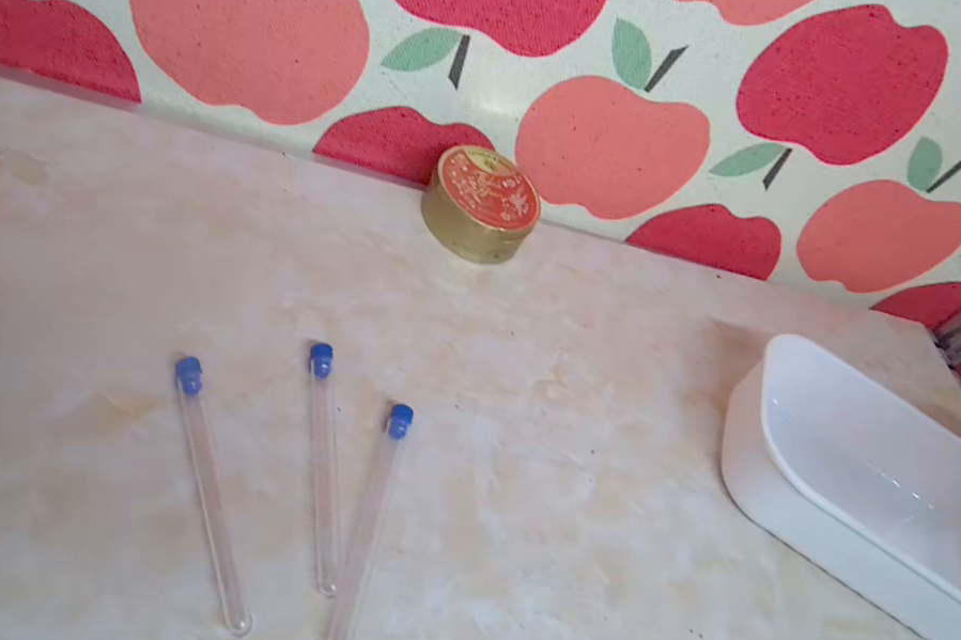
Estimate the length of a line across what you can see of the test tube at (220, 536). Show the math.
Real size ≈ 15.8 cm
Edge pixels: (185, 358), (240, 636)
Size in the image = √((240 - 185)² + (636 - 358)²) = 283 px
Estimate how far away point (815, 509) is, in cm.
51.5
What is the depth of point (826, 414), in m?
0.633
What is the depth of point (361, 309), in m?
0.539
